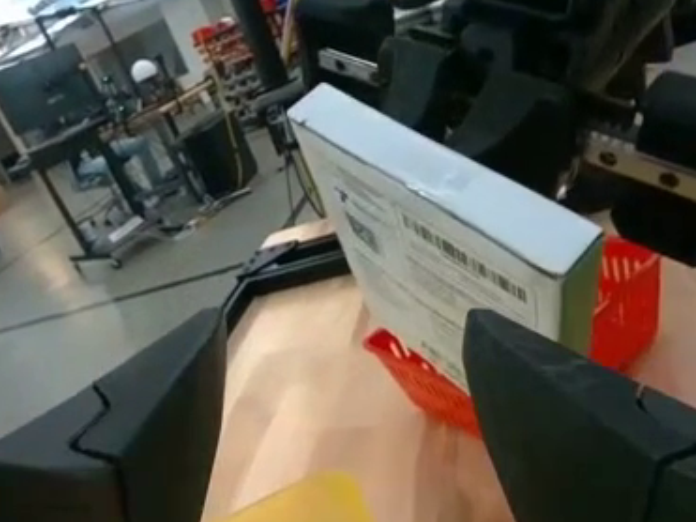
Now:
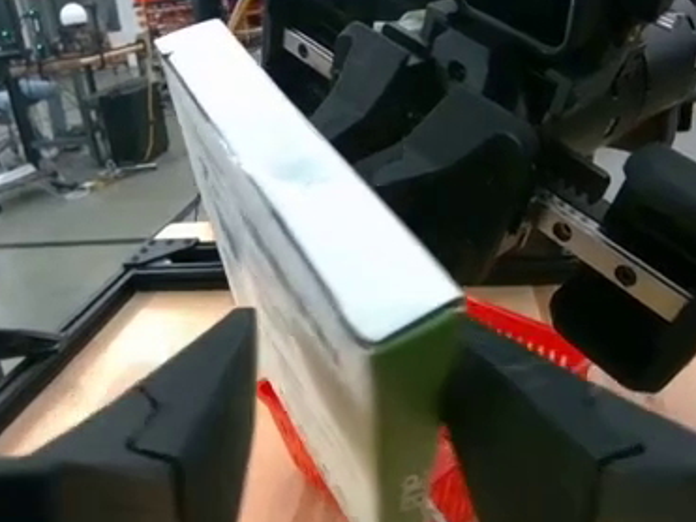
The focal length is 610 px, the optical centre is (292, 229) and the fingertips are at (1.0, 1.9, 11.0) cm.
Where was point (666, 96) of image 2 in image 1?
[656, 11]
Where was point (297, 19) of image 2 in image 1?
[328, 42]
